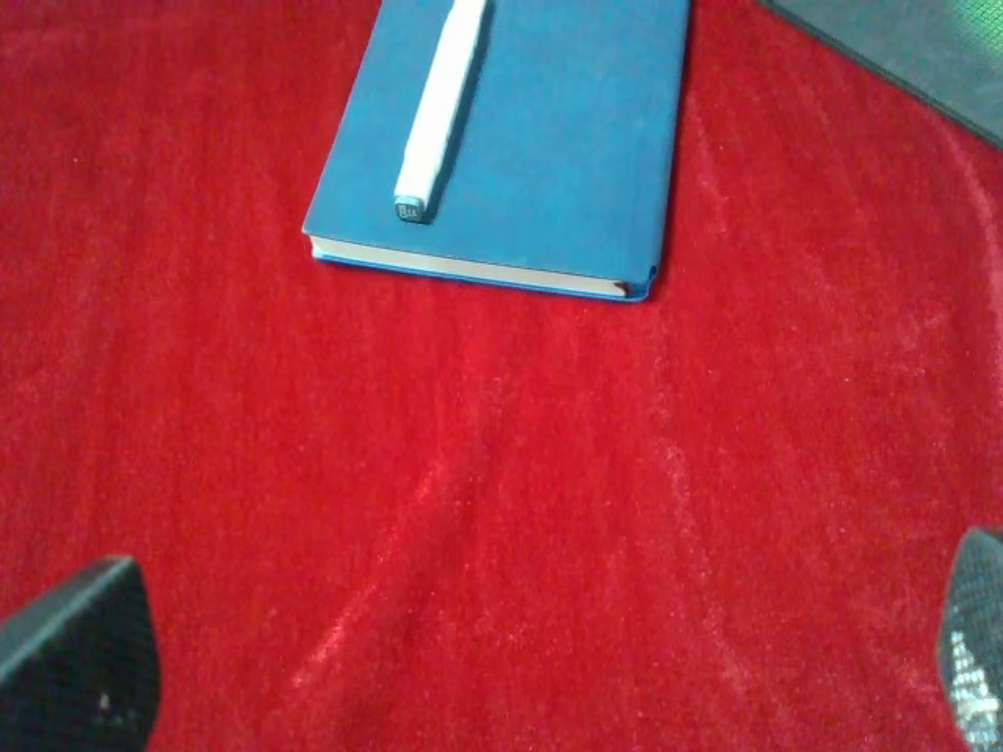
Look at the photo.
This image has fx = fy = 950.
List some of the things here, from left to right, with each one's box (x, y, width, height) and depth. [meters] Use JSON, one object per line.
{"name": "blue notebook", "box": [304, 0, 386, 301], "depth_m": 0.440}
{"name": "white marker pen", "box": [393, 0, 93, 222], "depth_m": 0.433}
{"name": "dark gray mat", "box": [763, 0, 240, 147], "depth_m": 0.495}

